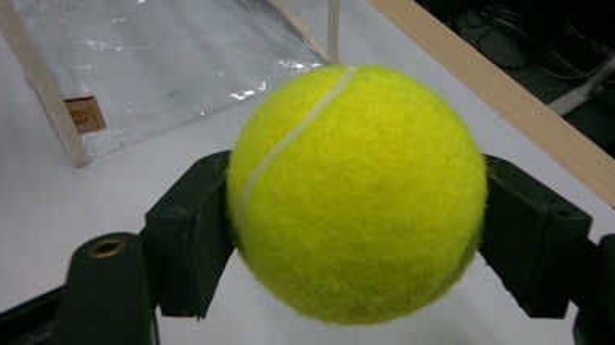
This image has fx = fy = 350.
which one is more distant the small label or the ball the small label
